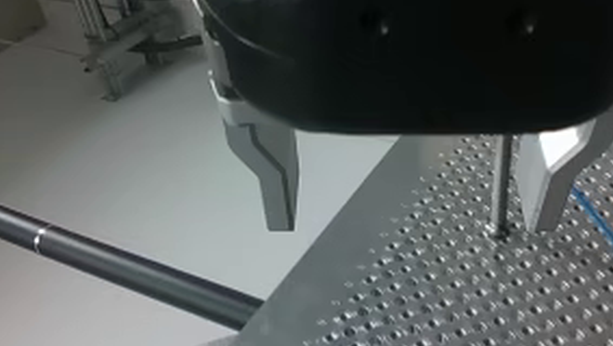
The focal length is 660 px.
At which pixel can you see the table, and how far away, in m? (460, 334), 0.444 metres
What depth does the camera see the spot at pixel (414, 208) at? roughly 0.550 metres
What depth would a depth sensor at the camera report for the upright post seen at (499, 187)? roughly 0.484 metres
